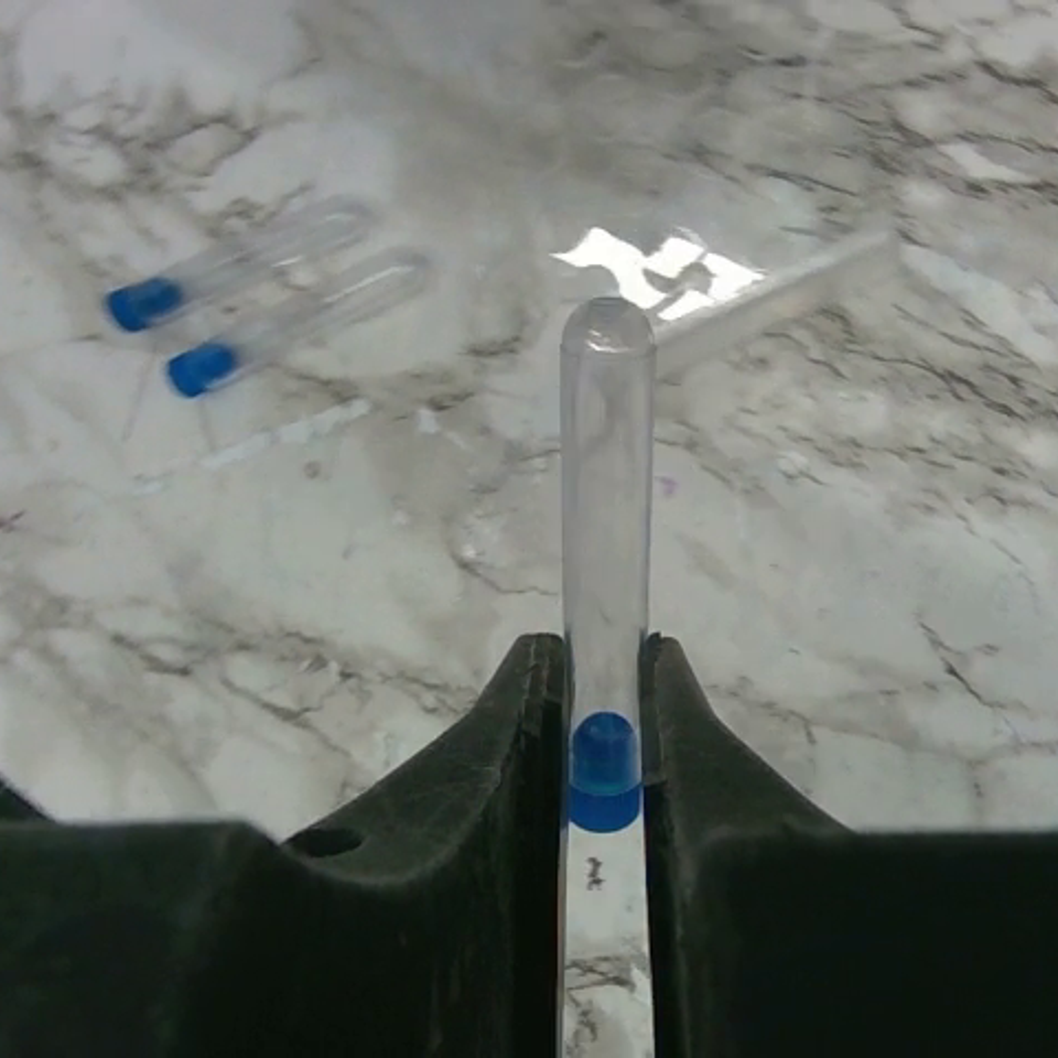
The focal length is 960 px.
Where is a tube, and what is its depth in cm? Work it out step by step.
Pixel: (613, 574)
Edges: (563, 565), (646, 565)
Apparent span = 646 − 563 = 83 px
Real span ≈ 2.2 cm
Depth = focal length × real span / apparent span = 960 × 2.2 / 83 = 25.4 cm
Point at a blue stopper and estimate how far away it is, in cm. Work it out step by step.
Pixel: (199, 369)
Edges: (170, 384), (235, 351)
Apparent span = √((235 − 170)² + (384 − 351)²) = 73 px
Real span ≈ 2.2 cm
Depth = focal length × real span / apparent span = 960 × 2.2 / 73 = 28.9 cm
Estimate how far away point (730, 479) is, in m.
0.244
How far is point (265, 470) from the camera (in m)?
0.279
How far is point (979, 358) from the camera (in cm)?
22.7
